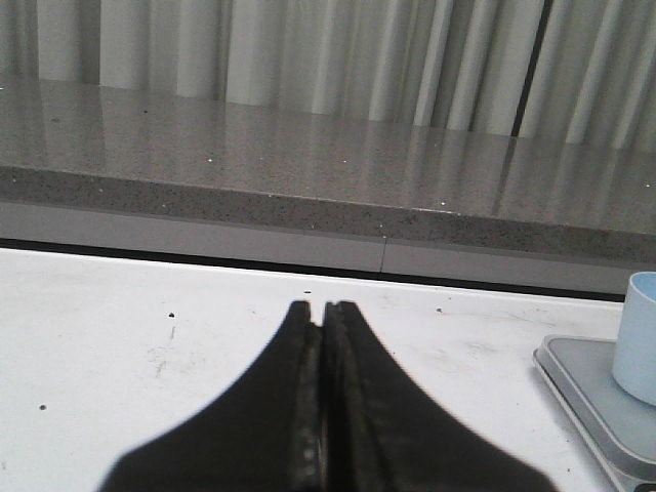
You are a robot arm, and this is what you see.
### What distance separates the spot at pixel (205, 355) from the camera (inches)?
17.0 in

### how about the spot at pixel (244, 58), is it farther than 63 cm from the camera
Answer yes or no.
yes

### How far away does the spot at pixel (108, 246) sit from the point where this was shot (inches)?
23.0 in

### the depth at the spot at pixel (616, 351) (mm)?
400 mm

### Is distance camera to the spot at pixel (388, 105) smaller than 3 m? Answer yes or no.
yes

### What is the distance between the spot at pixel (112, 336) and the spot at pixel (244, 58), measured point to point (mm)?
791 mm

